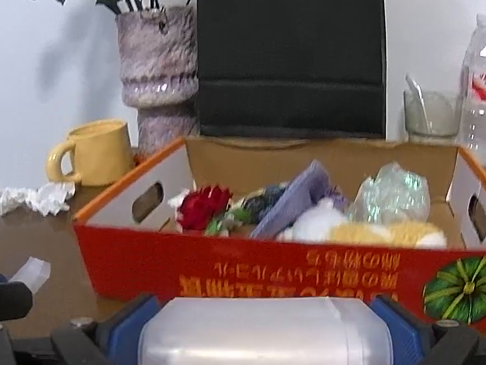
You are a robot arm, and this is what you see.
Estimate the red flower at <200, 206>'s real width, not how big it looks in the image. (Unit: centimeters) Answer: 4.5 centimeters
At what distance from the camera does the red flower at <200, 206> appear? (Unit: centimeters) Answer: 33.2 centimeters
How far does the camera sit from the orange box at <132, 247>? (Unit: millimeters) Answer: 287 millimeters
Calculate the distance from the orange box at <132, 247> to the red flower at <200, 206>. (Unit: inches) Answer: 2.7 inches
